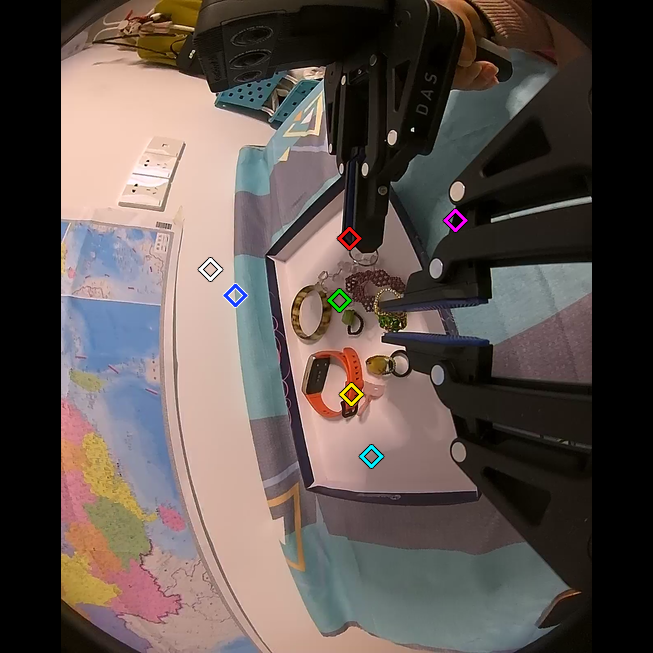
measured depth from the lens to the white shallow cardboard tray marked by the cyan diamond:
20.7 cm
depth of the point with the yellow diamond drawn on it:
21.4 cm
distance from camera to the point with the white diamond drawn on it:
35.7 cm
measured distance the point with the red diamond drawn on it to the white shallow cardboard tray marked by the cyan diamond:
18.7 cm
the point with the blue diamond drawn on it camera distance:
36.5 cm
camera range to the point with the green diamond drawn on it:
25.0 cm
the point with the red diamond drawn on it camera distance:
14.1 cm
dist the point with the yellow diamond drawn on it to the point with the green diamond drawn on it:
9.3 cm
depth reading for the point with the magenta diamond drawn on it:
7.2 cm
